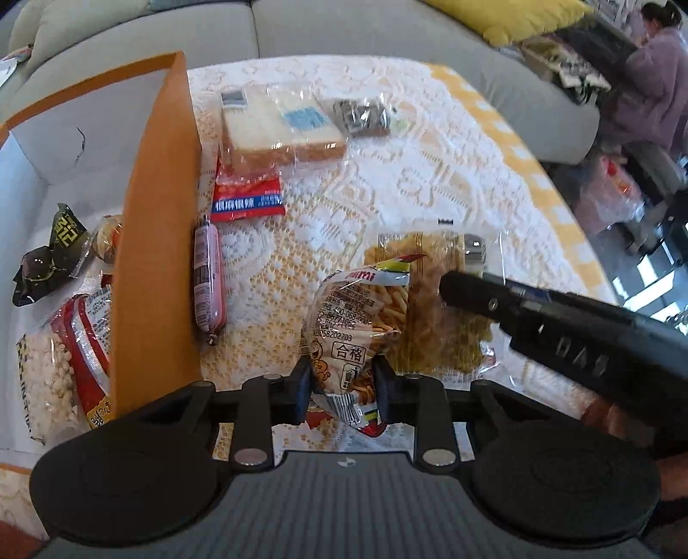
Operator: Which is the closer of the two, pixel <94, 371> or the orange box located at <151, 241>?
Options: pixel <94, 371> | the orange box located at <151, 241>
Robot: the orange box located at <151, 241>
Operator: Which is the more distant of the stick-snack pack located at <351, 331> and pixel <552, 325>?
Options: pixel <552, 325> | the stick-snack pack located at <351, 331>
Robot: the stick-snack pack located at <351, 331>
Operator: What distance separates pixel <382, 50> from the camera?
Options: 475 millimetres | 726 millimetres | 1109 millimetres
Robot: 475 millimetres
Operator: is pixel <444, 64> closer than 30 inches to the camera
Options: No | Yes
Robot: Yes
